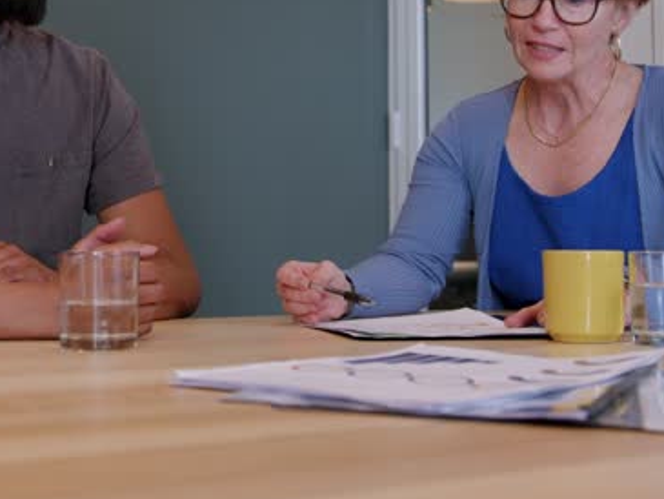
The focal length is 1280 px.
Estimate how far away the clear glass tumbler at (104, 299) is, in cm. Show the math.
Edges: (99, 248), (99, 350)
Actual span: about 9.8 cm
Span in pixels = 350 - 248 = 102 px
Depth = focal length * actual span / span in pixels = 1280 * 9.8 / 102 = 123.0 cm
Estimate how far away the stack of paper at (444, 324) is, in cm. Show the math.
Edges: (317, 329), (539, 325)
Actual span: about 25.7 cm
Span in pixels = sqrt((539 - 317)^2 + (329 - 325)^2) = 222 px
Depth = focal length * actual span / span in pixels = 1280 * 25.7 / 222 = 148.2 cm
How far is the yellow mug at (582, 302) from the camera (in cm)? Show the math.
Edges: (583, 250), (583, 343)
Actual span: about 9.8 cm
Span in pixels = 343 - 250 = 93 px
Depth = focal length * actual span / span in pixels = 1280 * 9.8 / 93 = 134.9 cm
